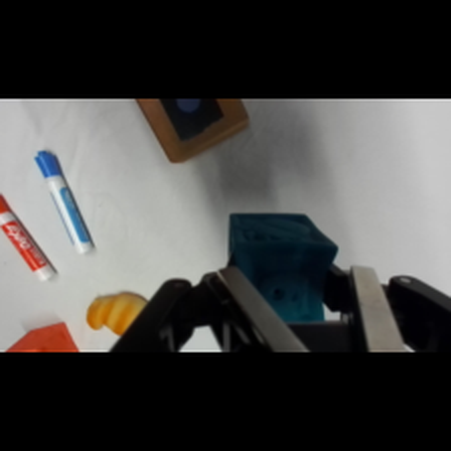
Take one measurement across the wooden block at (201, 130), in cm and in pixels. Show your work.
Actual size: about 8.5 cm
Opposite edges: (154, 130), (240, 130)
Size in the image = 240 - 154 = 86 px
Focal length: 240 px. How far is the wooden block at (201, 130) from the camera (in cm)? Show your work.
Depth = focal length * actual size / size in the image = 240 * 8.5 / 86 = 23.7 cm
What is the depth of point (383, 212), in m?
0.284
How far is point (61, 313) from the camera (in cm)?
33.4
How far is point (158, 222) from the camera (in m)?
0.299
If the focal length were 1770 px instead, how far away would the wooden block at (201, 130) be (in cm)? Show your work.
Depth = focal length * actual size / size in the image = 1770 * 8.5 / 86 = 174.9 cm
